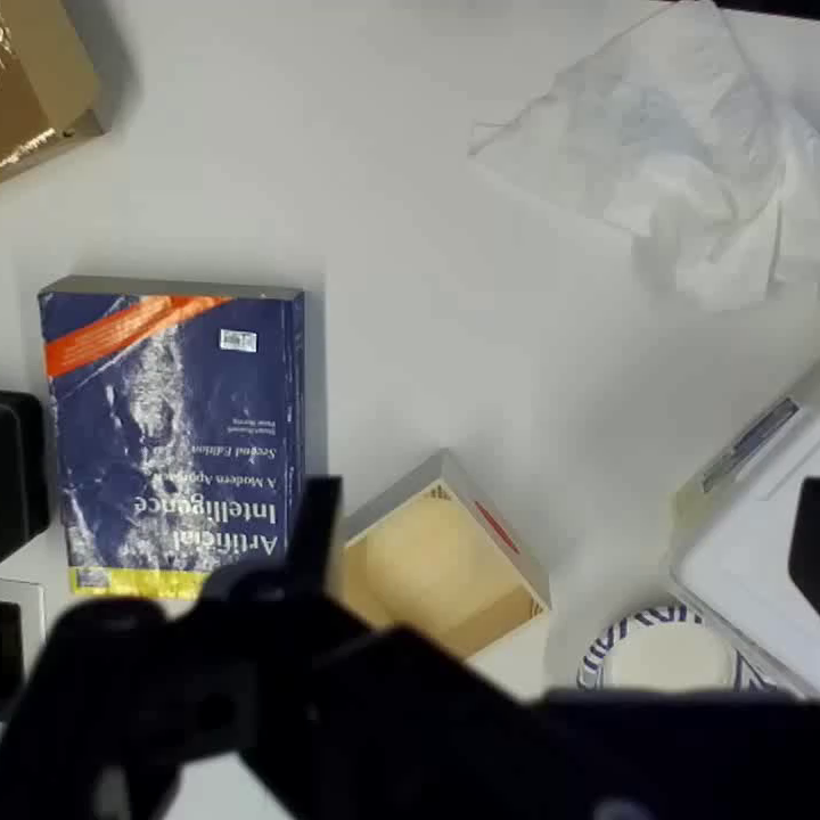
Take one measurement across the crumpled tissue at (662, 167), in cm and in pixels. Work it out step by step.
True size ≈ 21.2 cm
Edge pixels: (579, 60), (765, 301)
Size in the image = √((765 - 579)² + (301 - 60)²) = 304 px
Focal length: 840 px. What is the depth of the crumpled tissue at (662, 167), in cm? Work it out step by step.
Distance = focal length · true size / size in the image = 840 · 21.2 / 304 = 58.6 cm
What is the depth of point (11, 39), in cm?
52.0
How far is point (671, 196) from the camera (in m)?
0.574
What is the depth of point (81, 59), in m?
0.527
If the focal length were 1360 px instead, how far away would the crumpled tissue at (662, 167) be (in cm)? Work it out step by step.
Distance = focal length · true size / size in the image = 1360 · 21.2 / 304 = 94.8 cm
